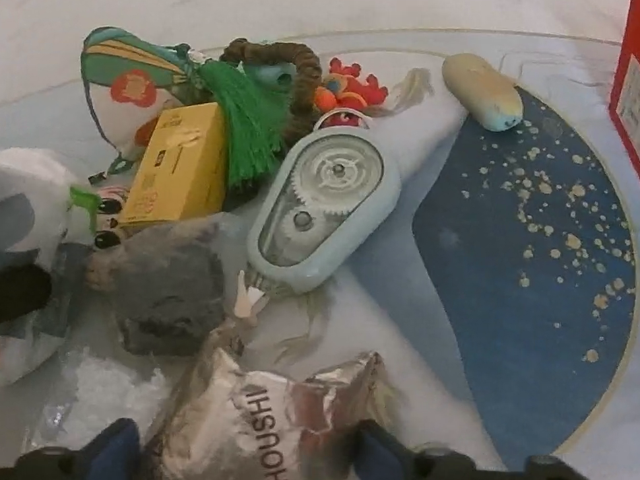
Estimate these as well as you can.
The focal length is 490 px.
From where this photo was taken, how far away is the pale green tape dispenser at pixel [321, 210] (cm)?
19.4 cm
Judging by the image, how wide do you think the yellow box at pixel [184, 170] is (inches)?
1.6 in
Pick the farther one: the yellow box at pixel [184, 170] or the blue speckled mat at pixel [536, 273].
the yellow box
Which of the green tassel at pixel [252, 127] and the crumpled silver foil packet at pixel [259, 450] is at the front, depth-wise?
the crumpled silver foil packet
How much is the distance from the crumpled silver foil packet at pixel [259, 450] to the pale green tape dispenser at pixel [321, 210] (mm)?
110 mm
